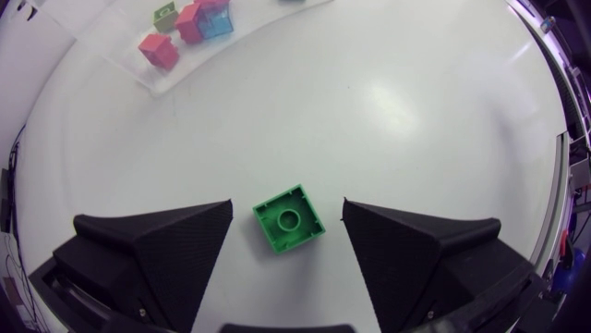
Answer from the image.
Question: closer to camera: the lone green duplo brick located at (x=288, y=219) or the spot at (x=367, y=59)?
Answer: The lone green duplo brick located at (x=288, y=219) is closer.

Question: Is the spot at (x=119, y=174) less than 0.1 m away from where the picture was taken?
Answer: No

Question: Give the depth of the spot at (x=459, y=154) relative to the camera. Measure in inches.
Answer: About 5.4 in from the camera.

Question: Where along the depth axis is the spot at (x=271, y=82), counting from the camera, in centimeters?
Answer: I'd estimate 16.3 cm.

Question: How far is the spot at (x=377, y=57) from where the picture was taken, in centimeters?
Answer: 16.6 cm, roughly.

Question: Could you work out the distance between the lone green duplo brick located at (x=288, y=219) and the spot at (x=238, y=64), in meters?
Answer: Roughly 0.135 m.

